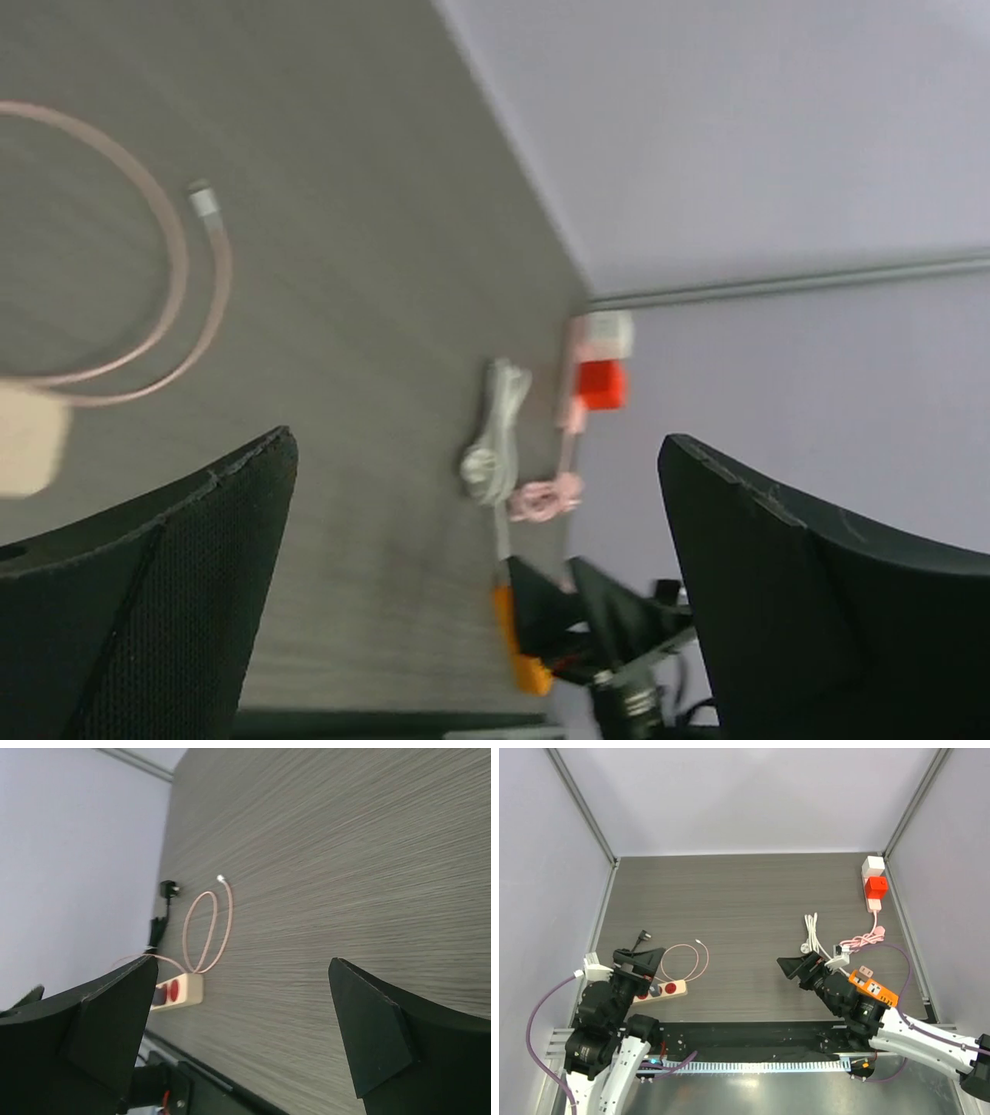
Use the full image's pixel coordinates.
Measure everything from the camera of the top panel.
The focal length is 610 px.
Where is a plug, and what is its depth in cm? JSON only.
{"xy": [600, 385], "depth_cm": 91.4}
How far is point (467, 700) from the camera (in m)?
0.632
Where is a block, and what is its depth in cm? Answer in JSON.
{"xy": [603, 332], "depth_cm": 96.8}
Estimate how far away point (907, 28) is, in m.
0.638
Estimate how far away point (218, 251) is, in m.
0.387
